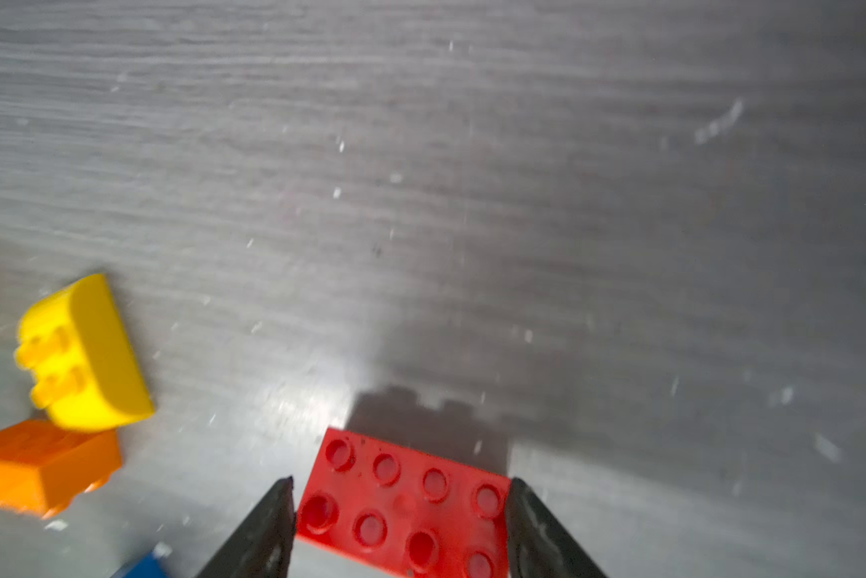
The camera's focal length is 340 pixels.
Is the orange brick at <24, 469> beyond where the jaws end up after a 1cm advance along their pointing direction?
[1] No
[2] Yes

2

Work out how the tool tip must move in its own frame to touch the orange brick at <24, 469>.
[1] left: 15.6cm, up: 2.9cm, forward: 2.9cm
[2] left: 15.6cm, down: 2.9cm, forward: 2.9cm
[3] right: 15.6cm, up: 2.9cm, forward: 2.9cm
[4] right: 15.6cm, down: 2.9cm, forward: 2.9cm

2

